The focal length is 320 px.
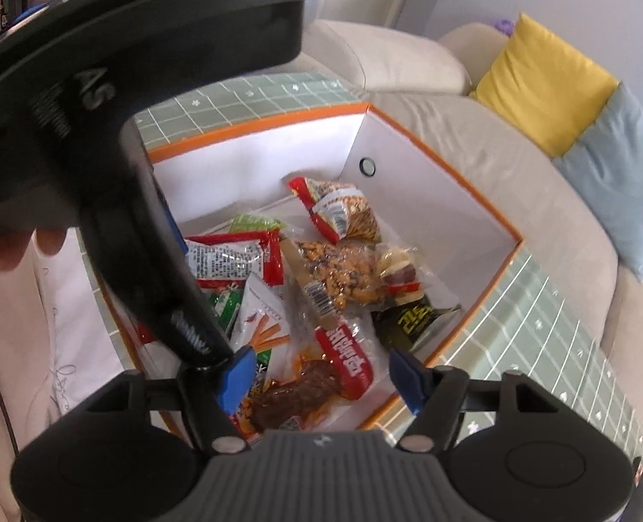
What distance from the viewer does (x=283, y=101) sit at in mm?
489

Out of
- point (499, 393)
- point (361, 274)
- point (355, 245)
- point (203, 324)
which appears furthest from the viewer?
point (355, 245)

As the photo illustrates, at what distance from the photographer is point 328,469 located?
0.05 m

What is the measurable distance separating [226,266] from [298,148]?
5.47 inches

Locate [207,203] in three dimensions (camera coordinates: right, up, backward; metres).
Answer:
(-0.100, 0.051, -0.266)

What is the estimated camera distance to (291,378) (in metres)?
0.21

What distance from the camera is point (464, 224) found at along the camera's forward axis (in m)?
0.28

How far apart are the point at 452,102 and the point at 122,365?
0.87 m

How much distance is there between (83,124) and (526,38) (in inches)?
45.45

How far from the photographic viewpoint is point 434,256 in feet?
1.08

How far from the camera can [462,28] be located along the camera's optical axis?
91.1cm

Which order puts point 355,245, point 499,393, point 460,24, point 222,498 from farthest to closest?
point 460,24 > point 355,245 > point 499,393 > point 222,498

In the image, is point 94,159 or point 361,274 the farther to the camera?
point 361,274

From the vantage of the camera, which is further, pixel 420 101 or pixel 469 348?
pixel 420 101

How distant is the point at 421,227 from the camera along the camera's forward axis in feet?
1.07

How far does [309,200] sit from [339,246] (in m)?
0.06

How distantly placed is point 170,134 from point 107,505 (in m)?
0.43

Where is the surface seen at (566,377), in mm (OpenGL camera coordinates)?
(324, -149, -311)

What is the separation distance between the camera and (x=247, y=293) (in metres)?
0.22

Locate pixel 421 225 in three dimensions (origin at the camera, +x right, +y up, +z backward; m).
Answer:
(0.105, 0.038, -0.326)

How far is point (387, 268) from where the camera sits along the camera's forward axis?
252 mm

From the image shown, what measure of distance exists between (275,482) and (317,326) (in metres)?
0.20

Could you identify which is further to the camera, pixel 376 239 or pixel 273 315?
pixel 376 239
